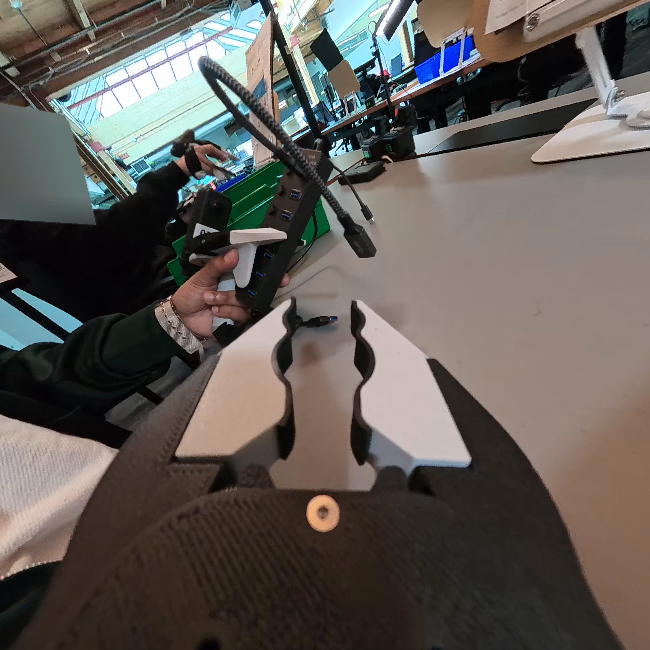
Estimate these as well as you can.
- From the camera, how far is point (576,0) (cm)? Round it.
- 23 cm
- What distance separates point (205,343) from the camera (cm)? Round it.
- 40 cm
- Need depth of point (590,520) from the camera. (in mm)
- 113 mm
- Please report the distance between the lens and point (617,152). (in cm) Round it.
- 29 cm
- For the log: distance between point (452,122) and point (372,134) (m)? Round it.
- 1.24 m
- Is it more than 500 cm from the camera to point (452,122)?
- no
